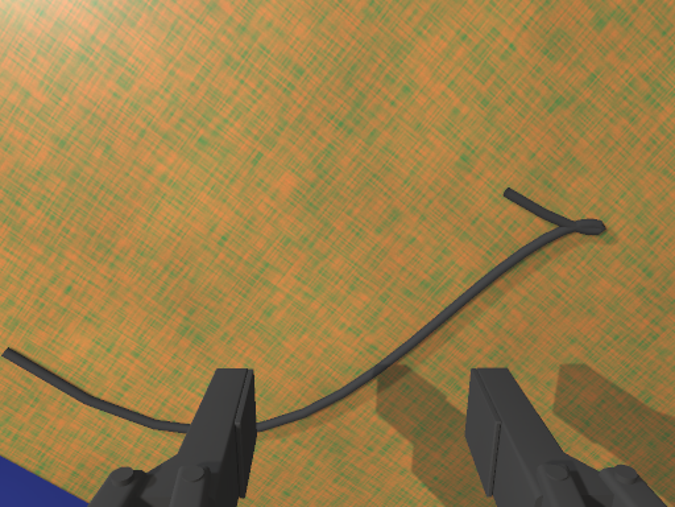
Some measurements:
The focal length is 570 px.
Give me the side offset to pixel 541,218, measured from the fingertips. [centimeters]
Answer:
right by 8.3 centimeters
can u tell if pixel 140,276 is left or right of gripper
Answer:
left
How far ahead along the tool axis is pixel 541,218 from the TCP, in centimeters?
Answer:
about 9.0 centimeters
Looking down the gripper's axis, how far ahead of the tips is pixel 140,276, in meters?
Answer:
about 0.086 meters
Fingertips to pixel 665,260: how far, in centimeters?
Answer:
about 16.9 centimeters
